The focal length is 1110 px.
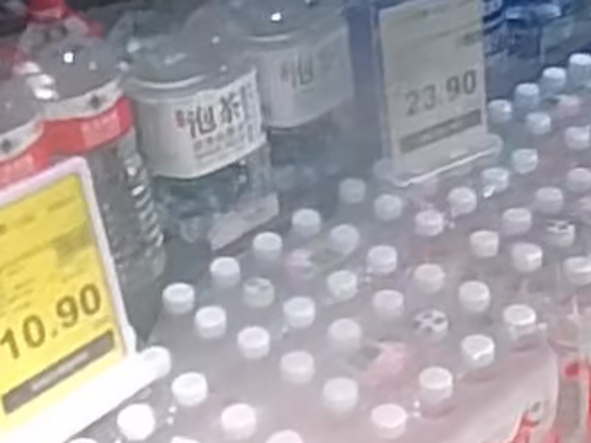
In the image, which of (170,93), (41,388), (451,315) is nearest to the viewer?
(41,388)

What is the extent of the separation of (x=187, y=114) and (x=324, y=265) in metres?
0.210

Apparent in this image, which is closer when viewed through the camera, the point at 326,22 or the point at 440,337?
the point at 440,337

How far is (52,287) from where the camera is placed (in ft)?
3.187

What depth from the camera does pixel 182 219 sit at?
1227 millimetres

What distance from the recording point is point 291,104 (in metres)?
1.238

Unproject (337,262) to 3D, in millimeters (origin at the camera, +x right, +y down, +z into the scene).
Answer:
(44, 43, 1161)

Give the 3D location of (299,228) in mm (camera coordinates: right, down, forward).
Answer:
(5, 8, 1219)

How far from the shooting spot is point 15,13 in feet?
3.705

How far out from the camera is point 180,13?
47.07 inches

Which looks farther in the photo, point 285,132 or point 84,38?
point 285,132

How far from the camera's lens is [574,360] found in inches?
43.30

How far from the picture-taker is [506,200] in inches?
48.08

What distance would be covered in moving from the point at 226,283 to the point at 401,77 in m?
0.296

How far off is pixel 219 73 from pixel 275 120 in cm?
8.1

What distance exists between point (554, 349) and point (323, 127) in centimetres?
40.4

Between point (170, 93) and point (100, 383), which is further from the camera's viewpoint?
point (170, 93)

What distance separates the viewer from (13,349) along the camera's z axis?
0.960 m

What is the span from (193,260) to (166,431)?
236 mm

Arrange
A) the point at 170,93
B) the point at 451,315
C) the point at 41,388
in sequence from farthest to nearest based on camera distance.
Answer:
1. the point at 170,93
2. the point at 451,315
3. the point at 41,388

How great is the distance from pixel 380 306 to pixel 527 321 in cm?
14.4

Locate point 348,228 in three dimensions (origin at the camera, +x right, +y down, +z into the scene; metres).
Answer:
(0.057, 0.008, 1.203)

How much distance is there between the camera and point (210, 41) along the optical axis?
3.956ft
